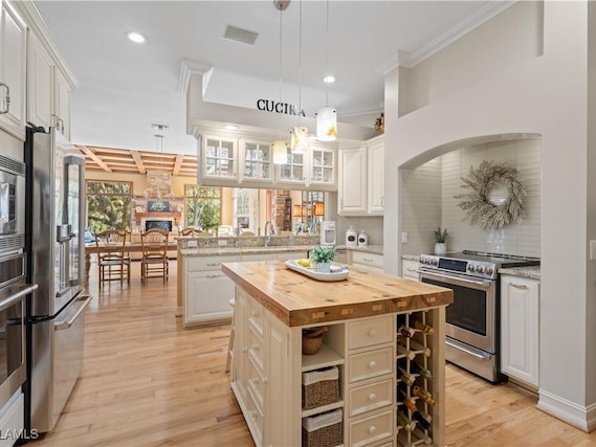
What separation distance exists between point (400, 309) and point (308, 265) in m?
0.88

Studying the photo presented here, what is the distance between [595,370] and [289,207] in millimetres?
5957

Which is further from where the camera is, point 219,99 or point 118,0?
point 219,99

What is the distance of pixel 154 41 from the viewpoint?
3180 mm

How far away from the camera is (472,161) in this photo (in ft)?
11.2

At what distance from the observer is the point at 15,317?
5.68 feet

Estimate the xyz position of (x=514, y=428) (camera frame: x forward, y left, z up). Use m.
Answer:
(1.99, -1.33, -1.26)

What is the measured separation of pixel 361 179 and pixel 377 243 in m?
0.97

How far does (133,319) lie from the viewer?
13.5 feet

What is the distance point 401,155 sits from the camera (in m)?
3.49

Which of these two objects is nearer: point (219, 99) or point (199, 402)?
point (199, 402)

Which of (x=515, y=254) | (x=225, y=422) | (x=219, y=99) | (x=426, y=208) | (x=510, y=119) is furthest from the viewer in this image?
(x=219, y=99)

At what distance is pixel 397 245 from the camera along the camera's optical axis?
139 inches

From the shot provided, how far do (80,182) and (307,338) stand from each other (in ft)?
6.54

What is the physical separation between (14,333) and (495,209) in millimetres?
3690

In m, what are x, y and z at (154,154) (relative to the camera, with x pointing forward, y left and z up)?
(8.98, 3.91, 1.88)

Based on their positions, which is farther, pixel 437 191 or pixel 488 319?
pixel 437 191

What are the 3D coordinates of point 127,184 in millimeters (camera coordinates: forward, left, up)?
(11083, 5729, 1303)

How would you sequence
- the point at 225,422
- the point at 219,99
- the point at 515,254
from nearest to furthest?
1. the point at 225,422
2. the point at 515,254
3. the point at 219,99

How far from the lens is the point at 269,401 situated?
1639 mm

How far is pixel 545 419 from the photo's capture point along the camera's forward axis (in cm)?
209

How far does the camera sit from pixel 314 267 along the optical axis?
223 centimetres

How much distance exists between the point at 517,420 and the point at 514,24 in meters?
2.96
